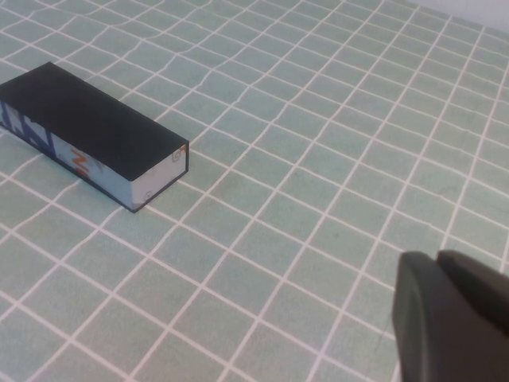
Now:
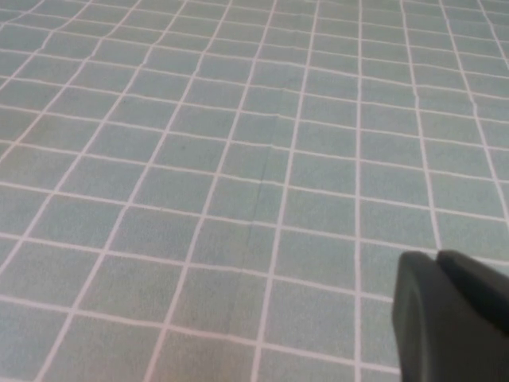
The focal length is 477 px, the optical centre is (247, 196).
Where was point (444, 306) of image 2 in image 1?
on the gripper
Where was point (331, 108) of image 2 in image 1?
[482, 231]
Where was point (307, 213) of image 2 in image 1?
hidden
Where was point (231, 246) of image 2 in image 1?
[359, 349]
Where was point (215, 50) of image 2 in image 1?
[385, 136]
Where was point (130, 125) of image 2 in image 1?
[296, 199]
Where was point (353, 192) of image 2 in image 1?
hidden
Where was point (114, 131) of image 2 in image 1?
[283, 203]
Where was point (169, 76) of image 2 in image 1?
[338, 156]
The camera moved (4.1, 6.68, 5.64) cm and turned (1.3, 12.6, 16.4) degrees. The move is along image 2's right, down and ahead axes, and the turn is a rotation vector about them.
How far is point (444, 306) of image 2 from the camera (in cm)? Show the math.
In image 1: it moves with the camera, so can't triangulate
Estimated depth ≈ 8.8 cm
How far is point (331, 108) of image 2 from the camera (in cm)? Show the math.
In image 1: (482, 231)
Lens distortion: small
Corrected for the turn = (482, 231) rotated by (-1.3, -12.6, -16.4) degrees = (366, 190)
Disparity in y = 190 - 108 = 82 px
Pixels from centre = 190 - 196 = -6 px
Depth = (focal length * move down - pixels from centre * move ahead) / disparity = (477 * 6.68 - (-6) * 5.64) / 82 = (3186.36 - (-33.84)) / 82 = 3220.2 / 82 = 39.3 cm
